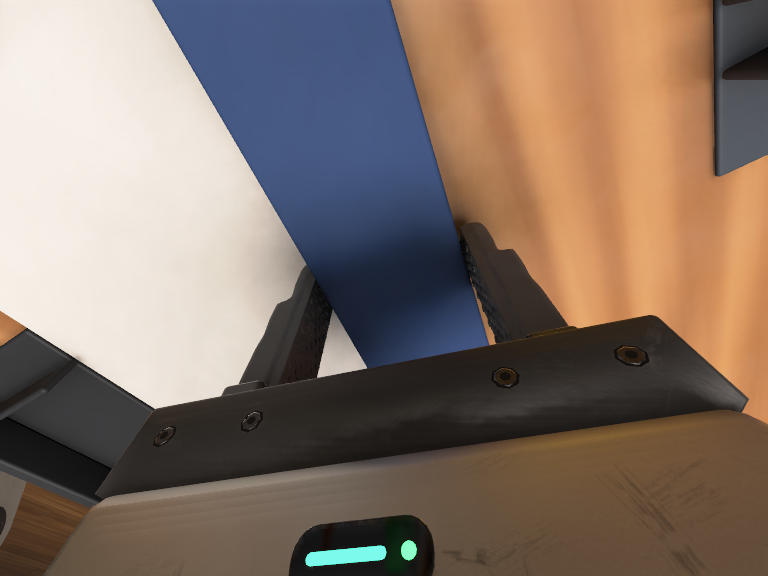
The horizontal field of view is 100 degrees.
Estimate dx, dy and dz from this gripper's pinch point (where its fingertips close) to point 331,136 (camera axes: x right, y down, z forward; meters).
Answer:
(-0.022, -0.037, -0.048)

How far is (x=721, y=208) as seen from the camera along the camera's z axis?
5.93 inches

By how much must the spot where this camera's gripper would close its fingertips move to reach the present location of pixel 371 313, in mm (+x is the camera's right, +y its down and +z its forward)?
(-10, 24, -12)

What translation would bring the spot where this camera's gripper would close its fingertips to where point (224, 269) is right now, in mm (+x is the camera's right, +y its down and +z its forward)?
(-83, 3, 5)

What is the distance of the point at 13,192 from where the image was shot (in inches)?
5.30

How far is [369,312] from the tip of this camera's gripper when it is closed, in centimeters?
2.8

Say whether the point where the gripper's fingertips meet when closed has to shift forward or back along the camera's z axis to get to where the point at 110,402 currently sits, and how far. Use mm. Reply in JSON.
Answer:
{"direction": "forward", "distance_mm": 54}

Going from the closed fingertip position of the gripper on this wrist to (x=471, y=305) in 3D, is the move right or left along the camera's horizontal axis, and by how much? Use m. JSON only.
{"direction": "right", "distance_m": 0.034}

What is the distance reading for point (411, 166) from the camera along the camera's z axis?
11.0cm

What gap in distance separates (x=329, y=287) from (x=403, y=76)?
7.8 cm

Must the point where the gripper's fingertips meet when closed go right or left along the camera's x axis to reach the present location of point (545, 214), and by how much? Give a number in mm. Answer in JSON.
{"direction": "right", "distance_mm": 71}

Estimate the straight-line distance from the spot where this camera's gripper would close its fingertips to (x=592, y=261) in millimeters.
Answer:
103

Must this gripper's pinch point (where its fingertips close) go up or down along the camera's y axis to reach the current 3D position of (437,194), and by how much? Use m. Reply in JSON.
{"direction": "up", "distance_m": 0.021}

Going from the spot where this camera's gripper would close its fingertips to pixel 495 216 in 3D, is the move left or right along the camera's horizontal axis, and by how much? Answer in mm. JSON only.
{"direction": "right", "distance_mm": 48}

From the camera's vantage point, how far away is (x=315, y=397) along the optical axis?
2.59 inches

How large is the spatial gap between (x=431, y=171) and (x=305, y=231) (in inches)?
1.98

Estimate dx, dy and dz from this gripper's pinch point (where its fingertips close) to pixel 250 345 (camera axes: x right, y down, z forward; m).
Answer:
(-0.081, 0.045, 0.032)

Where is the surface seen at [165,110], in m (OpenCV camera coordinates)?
(-0.082, -0.066, 0.120)

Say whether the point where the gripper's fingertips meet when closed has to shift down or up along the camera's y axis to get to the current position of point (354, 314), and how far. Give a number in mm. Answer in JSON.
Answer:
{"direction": "down", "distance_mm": 24}

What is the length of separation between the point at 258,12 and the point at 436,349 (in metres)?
0.137
